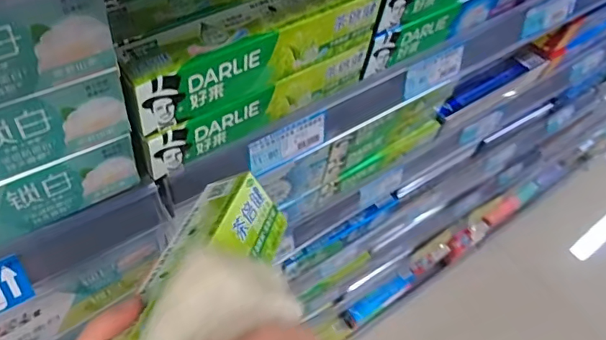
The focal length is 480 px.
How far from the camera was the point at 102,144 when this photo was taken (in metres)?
0.282

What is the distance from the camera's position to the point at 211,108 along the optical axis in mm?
323

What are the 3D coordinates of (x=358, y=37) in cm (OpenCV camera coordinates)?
(4.1, -10.4, 37.8)

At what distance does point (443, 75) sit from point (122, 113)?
1.108ft

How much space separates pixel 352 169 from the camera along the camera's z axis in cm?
59.4

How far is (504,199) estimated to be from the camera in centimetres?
160.6

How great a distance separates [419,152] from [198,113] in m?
0.449

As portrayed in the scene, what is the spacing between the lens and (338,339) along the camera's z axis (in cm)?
143.8

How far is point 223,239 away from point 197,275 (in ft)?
0.196

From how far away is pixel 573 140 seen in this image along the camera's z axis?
5.896 feet

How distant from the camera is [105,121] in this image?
0.890 feet

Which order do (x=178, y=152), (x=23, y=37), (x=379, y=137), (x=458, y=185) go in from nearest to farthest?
(x=23, y=37)
(x=178, y=152)
(x=379, y=137)
(x=458, y=185)

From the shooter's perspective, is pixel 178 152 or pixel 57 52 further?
pixel 178 152

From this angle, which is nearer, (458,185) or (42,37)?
(42,37)

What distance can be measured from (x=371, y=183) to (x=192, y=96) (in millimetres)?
392

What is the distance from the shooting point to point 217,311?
0.220 metres

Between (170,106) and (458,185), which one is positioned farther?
(458,185)

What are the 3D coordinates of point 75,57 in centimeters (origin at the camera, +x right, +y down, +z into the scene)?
(-11.6, -5.7, 22.5)

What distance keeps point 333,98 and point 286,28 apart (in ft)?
0.356

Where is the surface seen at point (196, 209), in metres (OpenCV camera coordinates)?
(-0.070, 0.025, 0.306)

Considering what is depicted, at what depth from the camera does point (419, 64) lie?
0.466m

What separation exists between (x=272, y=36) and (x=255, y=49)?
0.015 metres

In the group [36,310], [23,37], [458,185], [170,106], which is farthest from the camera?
[458,185]
